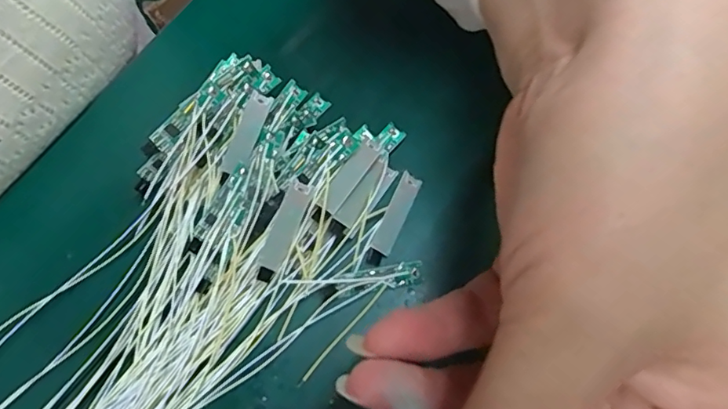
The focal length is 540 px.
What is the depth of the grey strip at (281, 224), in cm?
18.8
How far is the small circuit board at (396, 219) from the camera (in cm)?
19.9
